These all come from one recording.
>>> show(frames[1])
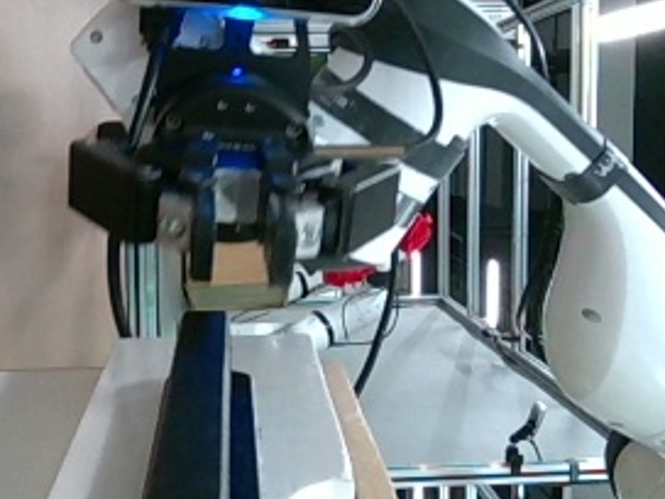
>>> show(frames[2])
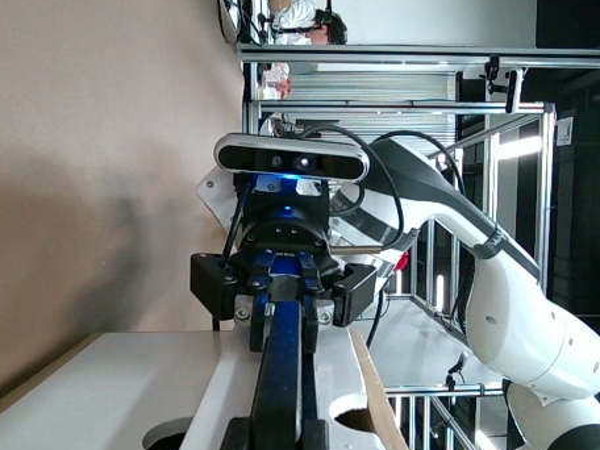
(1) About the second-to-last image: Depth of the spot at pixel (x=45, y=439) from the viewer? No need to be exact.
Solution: approximately 316mm
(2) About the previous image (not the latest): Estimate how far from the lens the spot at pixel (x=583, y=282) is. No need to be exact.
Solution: approximately 607mm
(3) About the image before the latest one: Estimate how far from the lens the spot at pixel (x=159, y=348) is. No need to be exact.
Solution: approximately 294mm
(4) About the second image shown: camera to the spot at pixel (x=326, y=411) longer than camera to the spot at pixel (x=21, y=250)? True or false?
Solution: false
